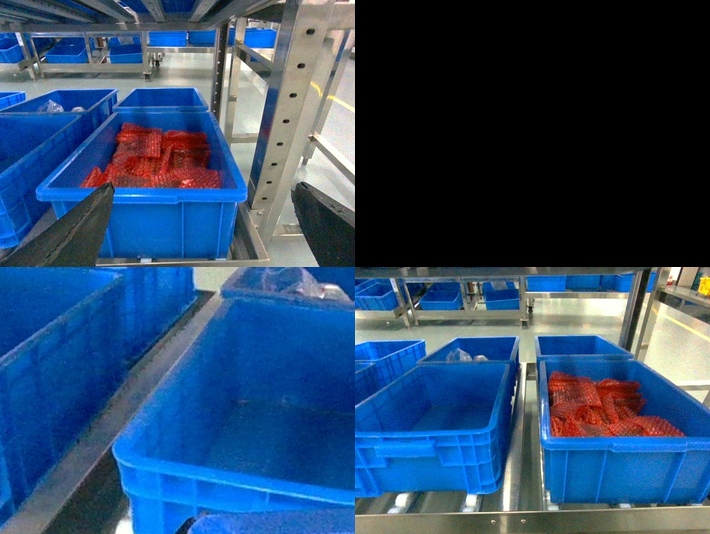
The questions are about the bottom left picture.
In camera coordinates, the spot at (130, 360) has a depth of 922 mm.
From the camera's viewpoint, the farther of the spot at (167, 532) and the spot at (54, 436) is the spot at (54, 436).
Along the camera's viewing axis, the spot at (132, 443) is 411 mm out.
